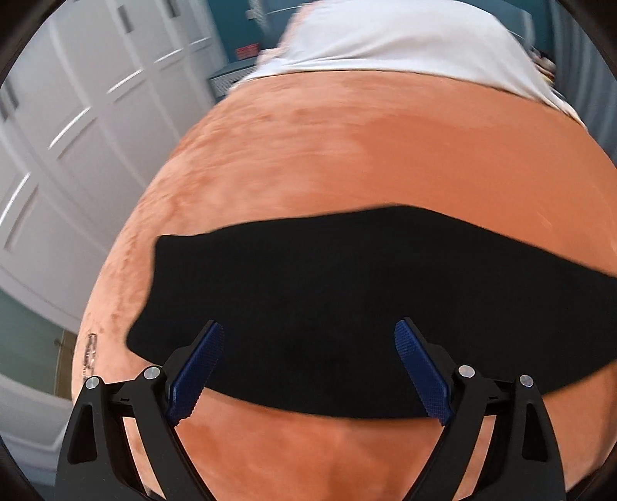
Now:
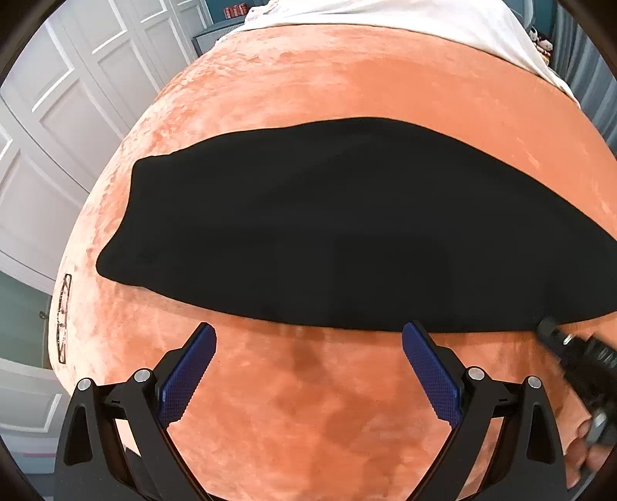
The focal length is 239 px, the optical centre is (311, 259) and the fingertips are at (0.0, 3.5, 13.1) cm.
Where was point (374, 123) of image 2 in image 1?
[389, 212]
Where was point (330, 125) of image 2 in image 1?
[346, 217]
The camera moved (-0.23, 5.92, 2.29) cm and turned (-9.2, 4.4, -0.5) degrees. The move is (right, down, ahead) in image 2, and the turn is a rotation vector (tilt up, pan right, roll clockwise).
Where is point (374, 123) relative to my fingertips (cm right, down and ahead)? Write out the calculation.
Same point in image 1: (389, 212)
Lens distortion: too large to triangulate
Depth by eye ≈ 21.6 cm
Right of the camera ≈ 6.6 cm
Down from the camera ≈ -14.3 cm
Offset = (right, down, depth) − fingertips = (6.6, -14.3, 21.6) − (0.0, 3.5, 13.1) = (6.6, -17.8, 8.5) cm
Would the fingertips close on that exact spot? no
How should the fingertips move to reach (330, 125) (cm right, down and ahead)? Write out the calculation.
Same point in image 1: (346, 217)
Lens distortion: too large to triangulate
Depth by eye ≈ 22.2 cm
Right of the camera ≈ 2.0 cm
Down from the camera ≈ -14.0 cm
Offset = (right, down, depth) − fingertips = (2.0, -14.0, 22.2) − (0.0, 3.5, 13.1) = (2.0, -17.5, 9.1) cm
Would the fingertips close on that exact spot? no
